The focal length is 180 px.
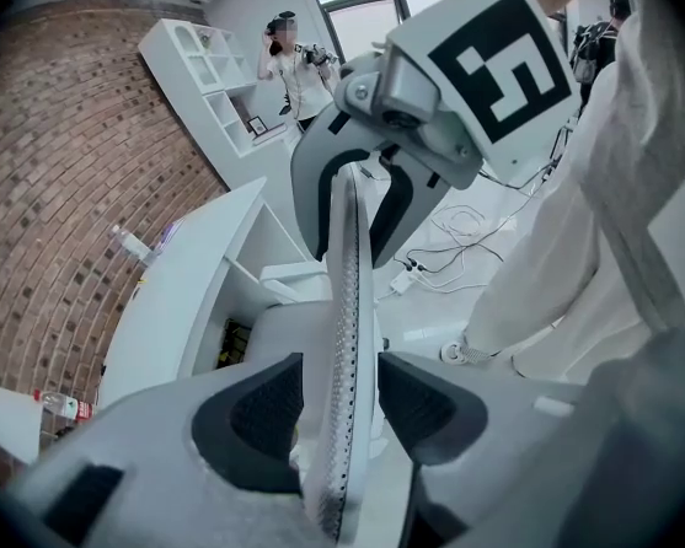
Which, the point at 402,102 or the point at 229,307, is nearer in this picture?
the point at 402,102

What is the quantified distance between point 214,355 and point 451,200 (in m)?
1.87

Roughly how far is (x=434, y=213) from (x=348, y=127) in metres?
1.40

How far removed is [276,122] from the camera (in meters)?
1.65

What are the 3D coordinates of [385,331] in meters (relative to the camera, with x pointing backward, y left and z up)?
(-0.944, -0.224, -0.301)

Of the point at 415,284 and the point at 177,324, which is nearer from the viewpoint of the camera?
the point at 177,324

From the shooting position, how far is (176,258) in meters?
0.53

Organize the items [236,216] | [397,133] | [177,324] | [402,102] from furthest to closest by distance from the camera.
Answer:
[236,216] → [177,324] → [397,133] → [402,102]

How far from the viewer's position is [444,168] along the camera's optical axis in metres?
0.11

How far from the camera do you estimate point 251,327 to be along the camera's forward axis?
1130 mm

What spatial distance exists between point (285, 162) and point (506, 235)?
1.57 meters

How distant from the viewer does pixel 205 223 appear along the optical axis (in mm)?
606

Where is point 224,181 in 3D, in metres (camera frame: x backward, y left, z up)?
(-1.239, 0.948, 0.732)

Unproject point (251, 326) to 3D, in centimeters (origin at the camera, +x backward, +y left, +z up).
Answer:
(-110.5, 57.8, -33.9)

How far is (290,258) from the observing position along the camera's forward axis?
1003 millimetres

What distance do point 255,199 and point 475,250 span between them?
121.5 cm

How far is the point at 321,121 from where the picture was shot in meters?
0.10

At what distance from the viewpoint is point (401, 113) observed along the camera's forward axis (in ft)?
0.27

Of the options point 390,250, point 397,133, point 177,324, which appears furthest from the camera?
point 177,324

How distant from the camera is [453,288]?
0.93m

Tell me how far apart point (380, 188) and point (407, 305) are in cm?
116.0

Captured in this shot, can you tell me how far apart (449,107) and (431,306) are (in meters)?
0.98

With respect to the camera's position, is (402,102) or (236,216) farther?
(236,216)
